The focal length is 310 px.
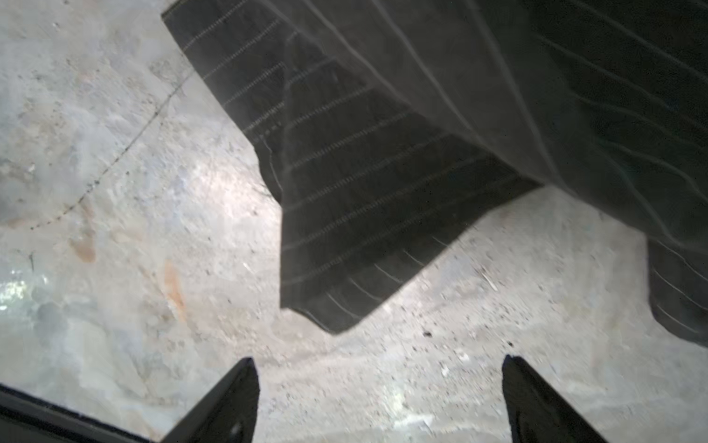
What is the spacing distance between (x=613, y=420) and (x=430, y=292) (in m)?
0.133

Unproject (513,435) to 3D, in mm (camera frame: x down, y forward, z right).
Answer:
(53, 86, 43)

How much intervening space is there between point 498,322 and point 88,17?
8.32 inches

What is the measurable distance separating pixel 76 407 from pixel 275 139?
0.596 feet

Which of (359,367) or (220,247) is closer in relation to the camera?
(220,247)

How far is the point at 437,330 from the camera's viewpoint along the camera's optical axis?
0.527 feet

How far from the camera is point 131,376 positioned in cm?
18.1

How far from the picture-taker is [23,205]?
5.86 inches

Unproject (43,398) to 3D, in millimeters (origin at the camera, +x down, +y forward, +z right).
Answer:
(88, 189, -165)

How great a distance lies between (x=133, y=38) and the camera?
0.396ft

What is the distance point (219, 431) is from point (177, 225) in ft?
0.318

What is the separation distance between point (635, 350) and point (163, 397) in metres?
0.250

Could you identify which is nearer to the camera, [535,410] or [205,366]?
[535,410]

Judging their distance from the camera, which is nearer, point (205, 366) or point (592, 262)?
point (592, 262)

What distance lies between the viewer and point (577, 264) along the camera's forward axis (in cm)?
14.3

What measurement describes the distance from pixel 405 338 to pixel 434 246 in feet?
0.191

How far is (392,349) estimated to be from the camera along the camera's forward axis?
0.167 meters

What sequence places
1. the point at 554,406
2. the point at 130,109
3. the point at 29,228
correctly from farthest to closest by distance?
the point at 29,228 → the point at 130,109 → the point at 554,406

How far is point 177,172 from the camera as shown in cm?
13.9

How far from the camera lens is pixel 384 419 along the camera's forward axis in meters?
0.184

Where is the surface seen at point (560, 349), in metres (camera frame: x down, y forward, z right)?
(0.062, 0.160, 0.107)

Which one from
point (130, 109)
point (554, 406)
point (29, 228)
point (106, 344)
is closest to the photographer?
point (554, 406)

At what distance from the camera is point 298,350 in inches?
6.71
